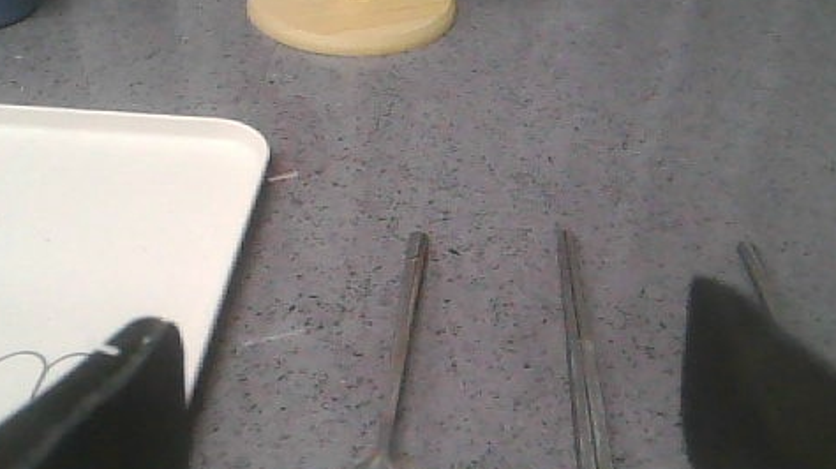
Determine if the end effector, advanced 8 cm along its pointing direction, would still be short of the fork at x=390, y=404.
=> yes
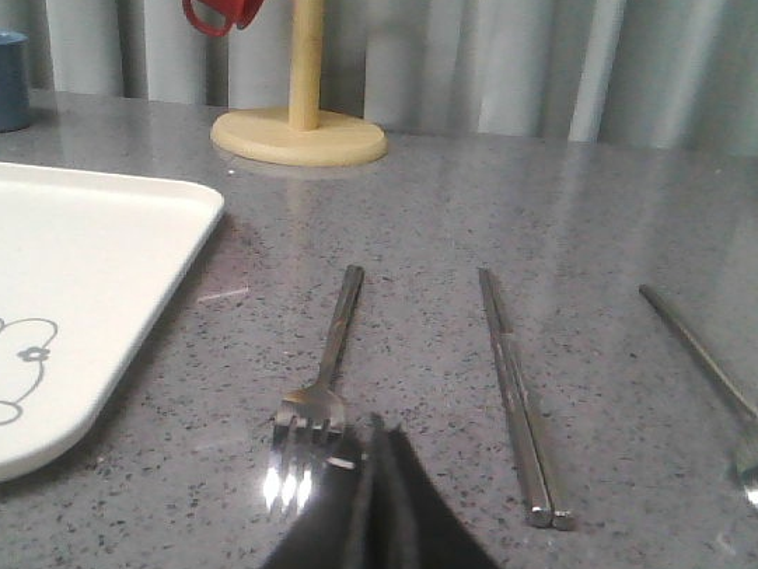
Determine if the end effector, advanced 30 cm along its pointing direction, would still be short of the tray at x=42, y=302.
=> no
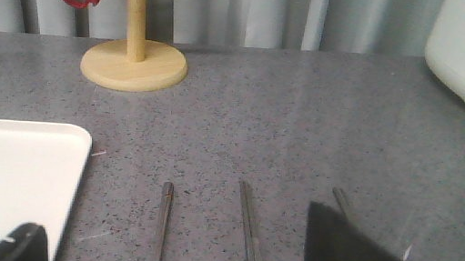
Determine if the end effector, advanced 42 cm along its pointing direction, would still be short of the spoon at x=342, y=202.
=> no
